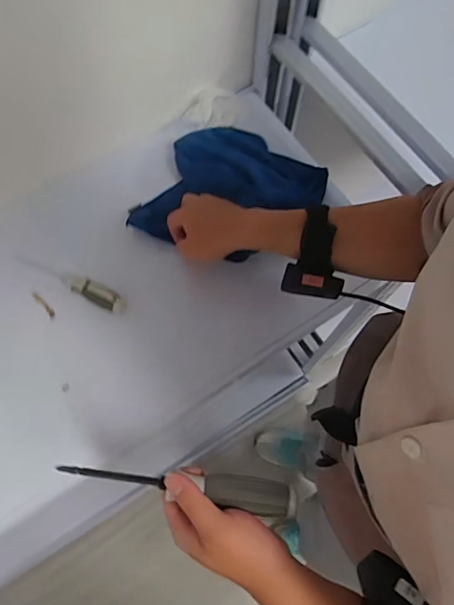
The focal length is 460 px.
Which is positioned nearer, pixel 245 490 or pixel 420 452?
pixel 420 452

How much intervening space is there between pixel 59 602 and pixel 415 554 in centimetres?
139.5

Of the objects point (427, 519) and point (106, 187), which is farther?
point (106, 187)

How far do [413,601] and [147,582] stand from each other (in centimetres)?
126.8

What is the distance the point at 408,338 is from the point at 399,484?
11.0cm

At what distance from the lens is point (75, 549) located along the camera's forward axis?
1387 mm

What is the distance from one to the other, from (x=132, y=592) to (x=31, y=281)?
117.1 cm

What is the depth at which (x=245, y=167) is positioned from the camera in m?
0.66

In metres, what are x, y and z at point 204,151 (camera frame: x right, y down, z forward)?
(-0.032, -0.217, 0.663)

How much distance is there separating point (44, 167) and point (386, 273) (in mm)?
526

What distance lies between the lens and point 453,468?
0.29m

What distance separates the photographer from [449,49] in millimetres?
931

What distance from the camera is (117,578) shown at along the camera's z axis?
54.96 inches

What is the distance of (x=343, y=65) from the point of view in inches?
26.57

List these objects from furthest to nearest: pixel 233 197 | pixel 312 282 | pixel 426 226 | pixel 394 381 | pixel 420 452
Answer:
1. pixel 233 197
2. pixel 312 282
3. pixel 426 226
4. pixel 394 381
5. pixel 420 452

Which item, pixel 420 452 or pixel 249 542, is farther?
pixel 249 542

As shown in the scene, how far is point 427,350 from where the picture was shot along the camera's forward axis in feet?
1.08

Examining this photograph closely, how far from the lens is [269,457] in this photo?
141.3cm

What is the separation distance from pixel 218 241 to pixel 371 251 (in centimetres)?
18.5

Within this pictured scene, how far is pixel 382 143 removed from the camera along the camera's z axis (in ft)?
2.08

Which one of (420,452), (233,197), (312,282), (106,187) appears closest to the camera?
(420,452)

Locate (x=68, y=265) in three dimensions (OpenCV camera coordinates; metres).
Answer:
(-0.263, -0.062, 0.762)

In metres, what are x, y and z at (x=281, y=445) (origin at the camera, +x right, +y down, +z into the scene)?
(0.168, 0.439, 1.416)
